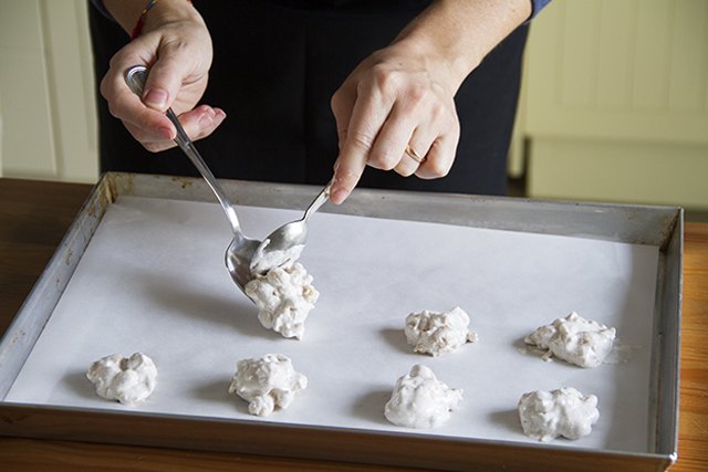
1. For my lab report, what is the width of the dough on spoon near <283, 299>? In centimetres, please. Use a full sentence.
The physical width of the dough on spoon near <283, 299> comes out to 4.6 centimetres.
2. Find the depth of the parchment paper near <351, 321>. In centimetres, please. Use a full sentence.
Measured from the camera, the parchment paper near <351, 321> is 116.2 centimetres away.
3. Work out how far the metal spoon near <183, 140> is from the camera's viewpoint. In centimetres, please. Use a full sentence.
The camera is separated from the metal spoon near <183, 140> by 118.5 centimetres.
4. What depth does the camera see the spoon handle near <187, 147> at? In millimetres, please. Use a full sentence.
The estimated depth of the spoon handle near <187, 147> from the camera is 1183 millimetres.
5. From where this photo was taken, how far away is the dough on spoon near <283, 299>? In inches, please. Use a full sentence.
Relative to the camera, the dough on spoon near <283, 299> sits at a depth of 45.3 inches.
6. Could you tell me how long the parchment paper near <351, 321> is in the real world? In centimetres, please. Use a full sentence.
The actual length of the parchment paper near <351, 321> is close to 39.2 centimetres.
